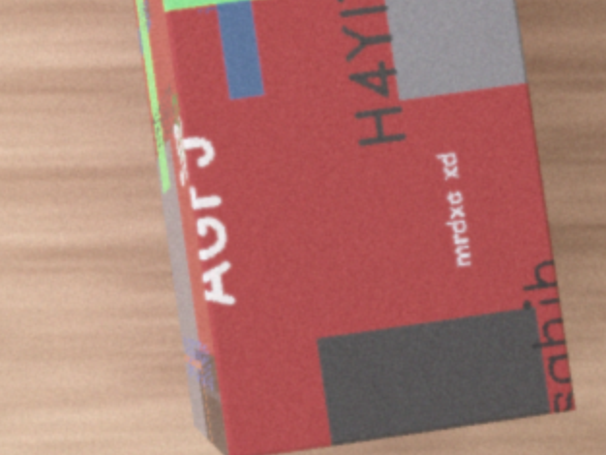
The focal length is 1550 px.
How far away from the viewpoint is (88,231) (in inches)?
13.24

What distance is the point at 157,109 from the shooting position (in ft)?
1.022

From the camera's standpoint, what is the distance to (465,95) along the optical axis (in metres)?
0.268

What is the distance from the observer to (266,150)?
0.862 ft

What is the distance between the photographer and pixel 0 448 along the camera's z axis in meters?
0.331

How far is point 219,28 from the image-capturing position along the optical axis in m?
0.263

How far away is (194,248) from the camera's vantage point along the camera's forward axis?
0.270 metres

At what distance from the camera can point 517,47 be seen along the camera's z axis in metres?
0.270

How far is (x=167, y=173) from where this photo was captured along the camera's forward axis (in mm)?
310
